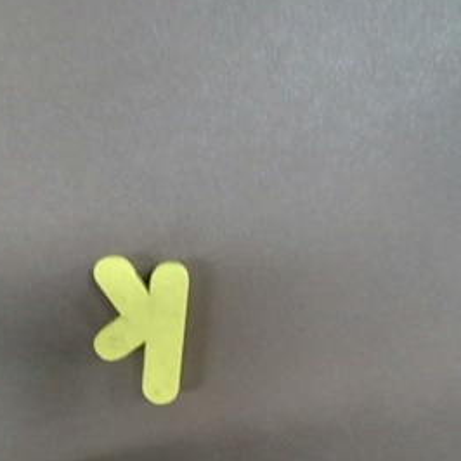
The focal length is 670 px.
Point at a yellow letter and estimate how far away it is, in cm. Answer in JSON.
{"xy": [153, 309], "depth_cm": 15.4}
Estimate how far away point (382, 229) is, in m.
0.159
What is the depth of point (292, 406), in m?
0.165
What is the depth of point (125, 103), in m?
0.156
